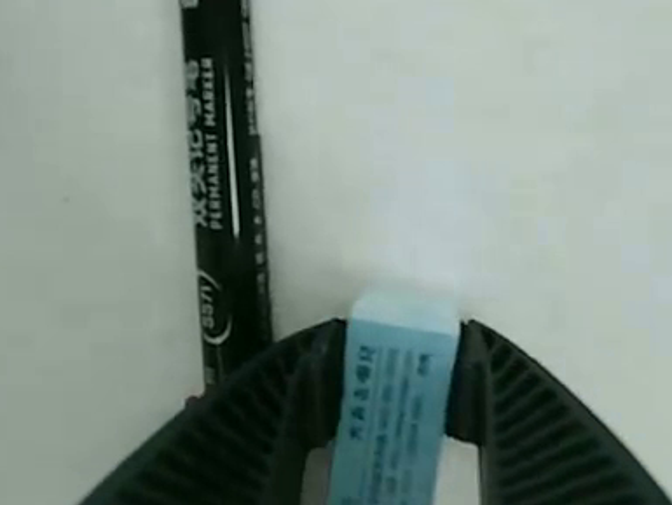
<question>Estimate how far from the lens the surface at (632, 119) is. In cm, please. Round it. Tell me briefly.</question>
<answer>Approximately 12 cm.</answer>
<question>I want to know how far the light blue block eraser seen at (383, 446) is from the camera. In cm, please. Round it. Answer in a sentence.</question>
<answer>The camera is 13 cm from the light blue block eraser seen at (383, 446).</answer>
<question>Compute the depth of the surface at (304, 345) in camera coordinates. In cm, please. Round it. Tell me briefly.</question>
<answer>Roughly 12 cm.</answer>
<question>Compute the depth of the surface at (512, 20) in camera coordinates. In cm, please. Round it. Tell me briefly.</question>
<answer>Around 12 cm.</answer>
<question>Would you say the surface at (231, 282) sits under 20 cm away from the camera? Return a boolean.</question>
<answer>True</answer>
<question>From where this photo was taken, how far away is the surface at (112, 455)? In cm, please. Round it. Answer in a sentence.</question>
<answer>It's roughly 15 cm from the lens.</answer>
